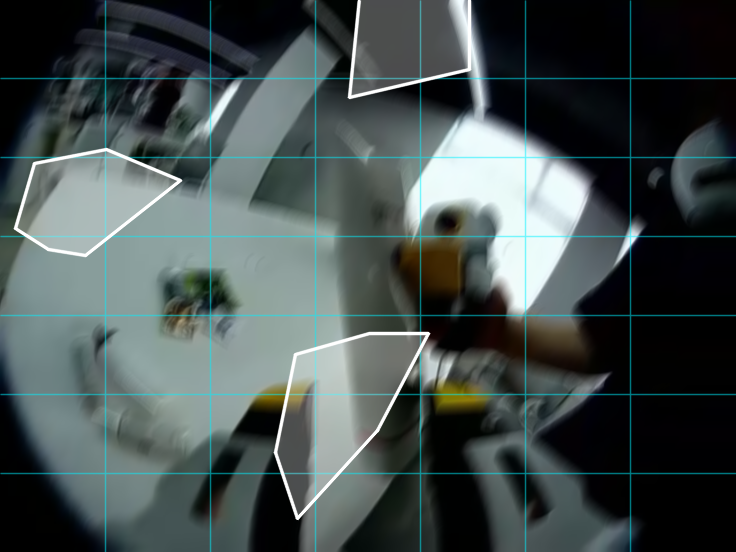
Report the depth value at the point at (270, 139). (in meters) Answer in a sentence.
It's roughly 2.46 metres from the lens.
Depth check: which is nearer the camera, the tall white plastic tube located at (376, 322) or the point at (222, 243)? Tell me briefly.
The tall white plastic tube located at (376, 322), I think.
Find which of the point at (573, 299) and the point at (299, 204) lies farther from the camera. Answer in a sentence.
The point at (299, 204) is the more distant one.
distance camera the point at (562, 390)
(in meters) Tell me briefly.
Depth: 1.61 metres.
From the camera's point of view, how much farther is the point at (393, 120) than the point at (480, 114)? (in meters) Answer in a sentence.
My estimate is 0.45 metres.
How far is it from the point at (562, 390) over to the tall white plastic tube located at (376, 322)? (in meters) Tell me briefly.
Best guess: 2.62 metres.
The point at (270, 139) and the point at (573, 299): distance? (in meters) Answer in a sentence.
It's about 3.89 metres.
